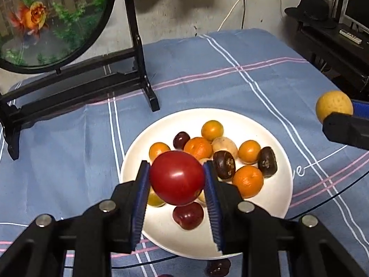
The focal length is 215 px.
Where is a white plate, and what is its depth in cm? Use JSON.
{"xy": [277, 204], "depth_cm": 25.7}
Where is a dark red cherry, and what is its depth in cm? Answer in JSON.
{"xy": [188, 215], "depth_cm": 24.3}
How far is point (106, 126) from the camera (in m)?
0.417
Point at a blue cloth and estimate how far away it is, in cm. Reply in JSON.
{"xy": [246, 78], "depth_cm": 46.9}
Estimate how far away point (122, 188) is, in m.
0.093
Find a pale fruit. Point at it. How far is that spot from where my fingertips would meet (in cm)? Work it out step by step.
Where the fingertips would meet: pixel (174, 166), depth: about 13.1 cm
Pale fruit: pixel (224, 145), depth: about 31.7 cm
Forward = object depth - fingertip depth = 31.7 - 13.1 = 18.6 cm
Right of the fingertips: about 7.5 cm
Down from the fingertips: about 1.8 cm
Straight-line distance = sqrt(forward^2 + right^2 + down^2) = sqrt(18.6^2 + 7.5^2 + 1.8^2) = 20.1 cm
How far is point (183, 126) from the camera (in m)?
0.377
